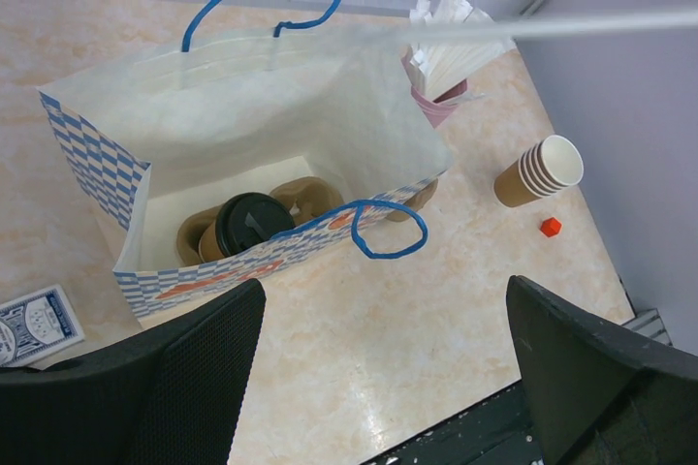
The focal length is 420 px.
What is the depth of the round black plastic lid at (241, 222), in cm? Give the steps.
Real size: about 7.6 cm
Opposite edges: (216, 234), (281, 204)
Size in pixels = sqrt((281 - 216)^2 + (234 - 204)^2) = 72 px
Depth = focal length * real size / size in pixels = 420 * 7.6 / 72 = 44.3 cm
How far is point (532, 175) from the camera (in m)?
0.674
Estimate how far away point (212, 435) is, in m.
0.104
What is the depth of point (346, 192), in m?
0.564
